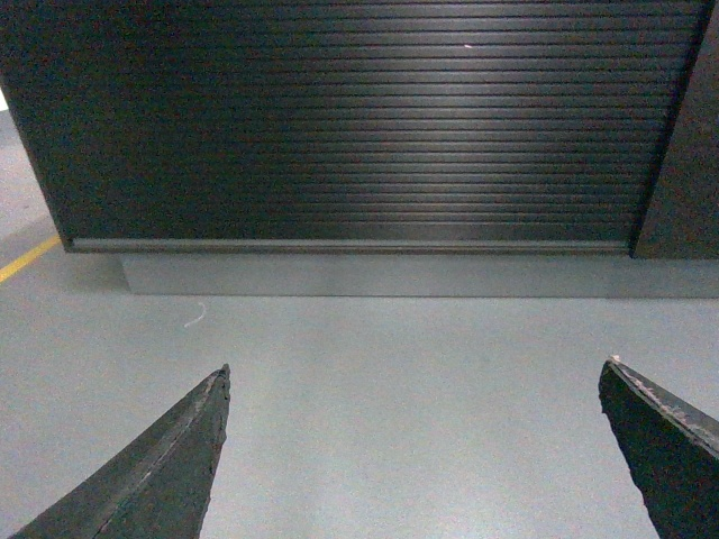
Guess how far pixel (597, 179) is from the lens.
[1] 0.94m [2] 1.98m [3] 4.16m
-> 1
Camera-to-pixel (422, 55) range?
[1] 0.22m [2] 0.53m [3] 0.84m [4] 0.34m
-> 3
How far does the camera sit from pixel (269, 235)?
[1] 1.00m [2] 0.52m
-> 1
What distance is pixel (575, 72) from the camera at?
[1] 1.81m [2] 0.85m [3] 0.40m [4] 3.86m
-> 2
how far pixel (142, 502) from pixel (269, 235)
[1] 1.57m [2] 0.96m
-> 2
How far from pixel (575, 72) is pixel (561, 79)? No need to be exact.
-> 0.03m
